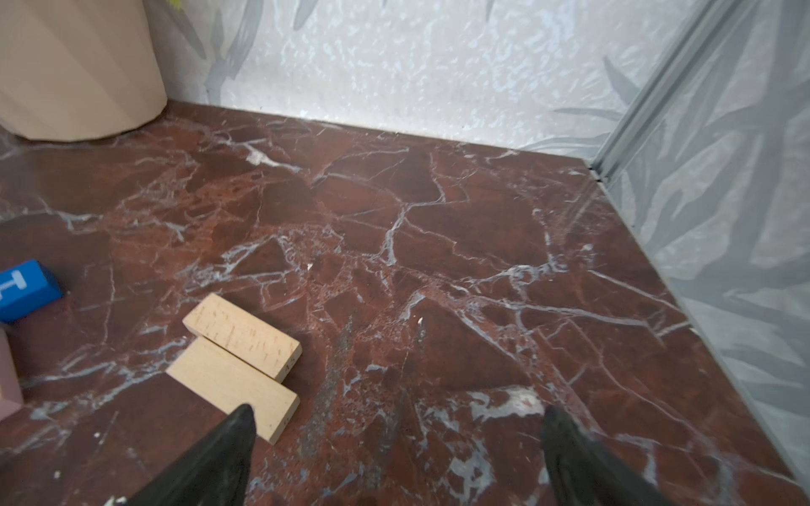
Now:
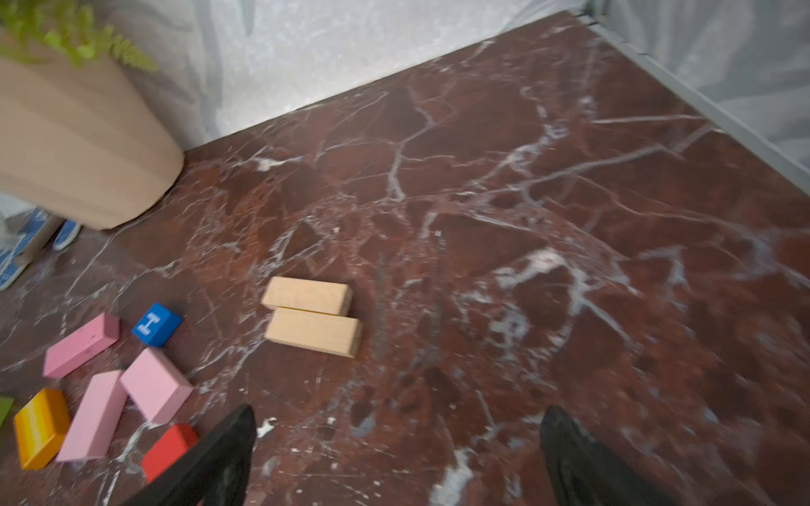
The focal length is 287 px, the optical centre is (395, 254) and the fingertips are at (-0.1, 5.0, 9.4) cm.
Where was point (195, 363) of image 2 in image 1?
[46, 367]
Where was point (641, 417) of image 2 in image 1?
out of view
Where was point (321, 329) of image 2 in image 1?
[246, 389]
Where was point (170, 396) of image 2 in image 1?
out of view
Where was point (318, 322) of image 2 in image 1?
[245, 378]
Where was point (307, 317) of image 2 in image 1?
[234, 366]
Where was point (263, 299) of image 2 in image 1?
[186, 316]
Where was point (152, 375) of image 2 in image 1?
out of view
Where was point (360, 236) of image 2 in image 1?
[334, 286]
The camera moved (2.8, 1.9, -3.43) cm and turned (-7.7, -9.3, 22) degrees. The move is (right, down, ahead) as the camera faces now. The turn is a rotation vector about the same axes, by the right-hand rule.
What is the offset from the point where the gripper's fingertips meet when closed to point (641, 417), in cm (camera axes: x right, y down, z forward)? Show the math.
Match in image 1: out of view, so can't triangulate
Depth ≈ 16.0 cm
Right of the camera ≈ 13.8 cm
Down from the camera ≈ 8.5 cm
From the fingertips = (right, down, depth) − fingertips = (13.8, 8.5, 16.0) − (-0.1, 5.0, 9.4) = (13.9, 3.5, 6.6) cm
Would closing now pinch that exact spot? no
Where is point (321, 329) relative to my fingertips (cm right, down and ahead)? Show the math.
Match in image 1: (246, 389)
Lens distortion: small
With the camera's turn undone = (246, 389) rotated by (7.7, 9.3, -22) degrees = (353, 372)
Shift in y = 372 − 329 = 43 px
Pixels from centre = 372 − 254 = 118 px
Depth = (focal length × move down − pixels from centre × move ahead) ÷ shift = (287 × 1.9 − 118 × (-3.43)) ÷ 43 = (545.3 − (-404.74)) ÷ 43 = 950.04 ÷ 43 = 22.1 cm
Right of the camera ≈ -5.7 cm
Down from the camera ≈ 5.4 cm
From the fingertips = (right, down, depth) − fingertips = (-5.7, 5.4, 22.1) − (-0.1, 5.0, 9.4) = (-5.6, 0.4, 12.7) cm
Would closing now pinch that exact spot? no
